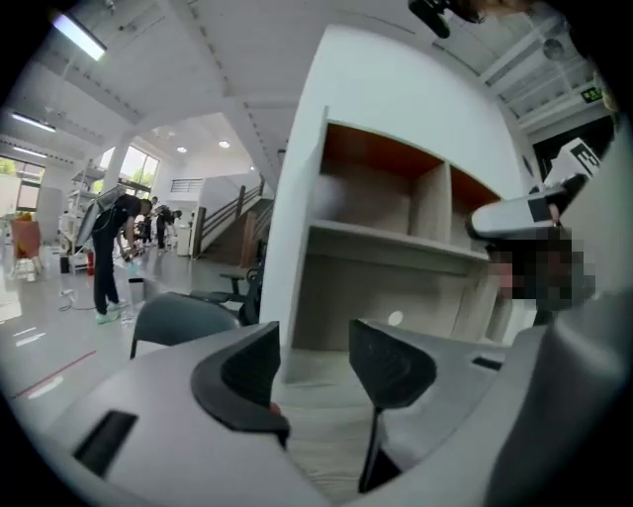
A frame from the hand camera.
What distance separates the spot at (191,298) from the camera?

39.6 cm

What distance separates the spot at (325,339) from the camera?

38.8 cm

Estimate the camera's range to the spot at (224,260).

359.7 cm

What's the range from the camera to the spot at (344,173)?

38.6 cm

